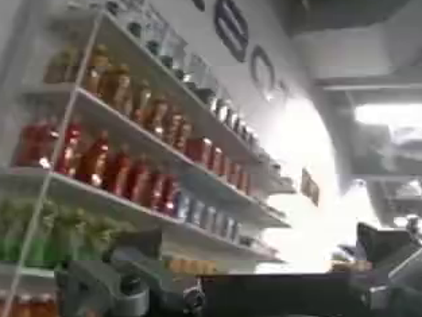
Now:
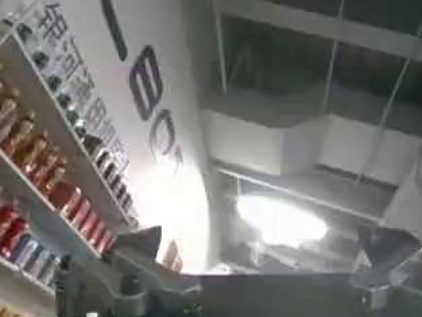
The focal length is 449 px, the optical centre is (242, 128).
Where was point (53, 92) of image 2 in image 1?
[155, 56]
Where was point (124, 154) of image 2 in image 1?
[233, 100]
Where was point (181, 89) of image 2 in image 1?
[264, 21]
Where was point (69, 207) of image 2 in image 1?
[204, 157]
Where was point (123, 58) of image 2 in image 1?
[202, 8]
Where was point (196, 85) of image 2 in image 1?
[277, 12]
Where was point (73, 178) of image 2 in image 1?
[199, 131]
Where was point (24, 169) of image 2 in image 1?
[157, 133]
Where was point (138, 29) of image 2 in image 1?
out of view
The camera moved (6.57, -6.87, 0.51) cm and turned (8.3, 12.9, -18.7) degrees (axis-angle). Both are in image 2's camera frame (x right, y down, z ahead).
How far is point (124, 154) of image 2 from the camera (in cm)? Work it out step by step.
In image 1: (233, 100)
Lens distortion: small
With the camera's turn undone = (233, 100) rotated by (-8.3, -12.9, 18.7) degrees = (130, 146)
Disparity in y = 146 − 154 = -8 px, too small to triangulate
Estimated depth ≈ 358.7 cm
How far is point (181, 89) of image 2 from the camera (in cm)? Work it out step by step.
In image 1: (264, 21)
Lens distortion: small
With the camera's turn undone = (264, 21) rotated by (-8.3, -12.9, 18.7) degrees = (187, 83)
Disparity in x = 187 − 181 = 6 px, too small to triangulate
Estimated depth ≈ 427.9 cm
